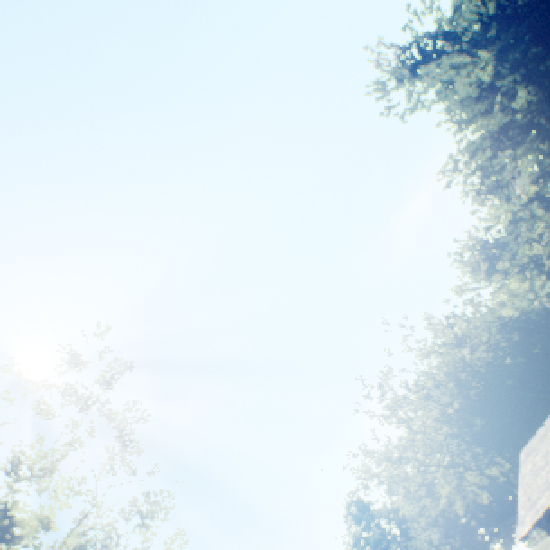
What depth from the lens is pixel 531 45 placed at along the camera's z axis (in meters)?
38.6

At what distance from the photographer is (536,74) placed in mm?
38227

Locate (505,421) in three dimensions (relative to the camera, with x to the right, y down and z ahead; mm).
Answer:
(17307, 11295, 42179)

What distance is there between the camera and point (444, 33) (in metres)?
41.0

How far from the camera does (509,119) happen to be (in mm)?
40834

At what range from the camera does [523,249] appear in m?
59.5

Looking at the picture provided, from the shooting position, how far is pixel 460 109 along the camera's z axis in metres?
42.9

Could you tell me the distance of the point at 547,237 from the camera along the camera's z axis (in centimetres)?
5342

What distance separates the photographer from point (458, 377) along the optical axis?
1717 inches

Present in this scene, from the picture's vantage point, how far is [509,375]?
149ft
